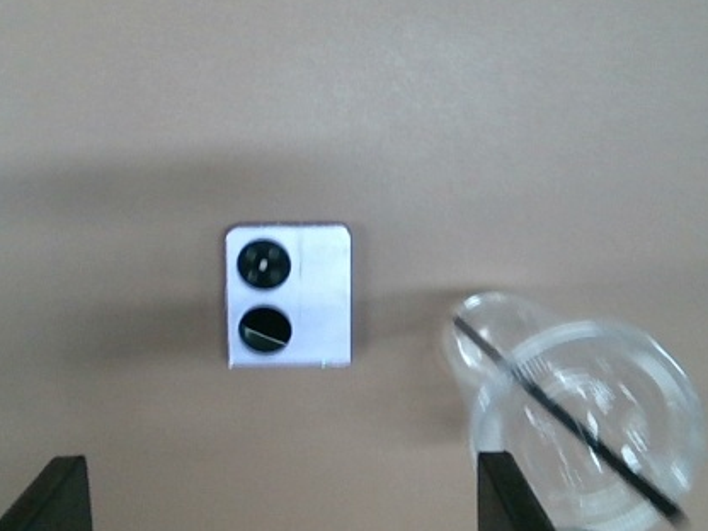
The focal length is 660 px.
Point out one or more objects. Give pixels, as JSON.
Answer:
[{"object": "clear plastic cup", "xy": [588, 409]}]

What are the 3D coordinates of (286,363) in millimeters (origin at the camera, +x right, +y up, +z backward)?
(-42, -60, -411)

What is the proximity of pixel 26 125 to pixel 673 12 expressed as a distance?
15.19 inches

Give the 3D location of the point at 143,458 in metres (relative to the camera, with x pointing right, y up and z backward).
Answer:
(-0.133, -0.121, -0.417)

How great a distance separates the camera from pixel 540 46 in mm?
384

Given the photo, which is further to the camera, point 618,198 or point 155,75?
point 618,198

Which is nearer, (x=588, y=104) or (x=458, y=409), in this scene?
(x=588, y=104)

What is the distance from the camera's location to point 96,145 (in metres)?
0.376

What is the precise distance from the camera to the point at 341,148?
1.272 ft

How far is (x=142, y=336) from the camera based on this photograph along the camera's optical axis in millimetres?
401

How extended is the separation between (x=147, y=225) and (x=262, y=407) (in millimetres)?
134

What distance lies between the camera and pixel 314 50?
375 millimetres

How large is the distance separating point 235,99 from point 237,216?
6.9 centimetres

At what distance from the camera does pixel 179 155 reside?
38.1 centimetres

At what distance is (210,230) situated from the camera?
392 millimetres

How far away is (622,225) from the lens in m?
0.409

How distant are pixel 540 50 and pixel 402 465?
270 mm

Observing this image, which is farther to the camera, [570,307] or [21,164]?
[570,307]
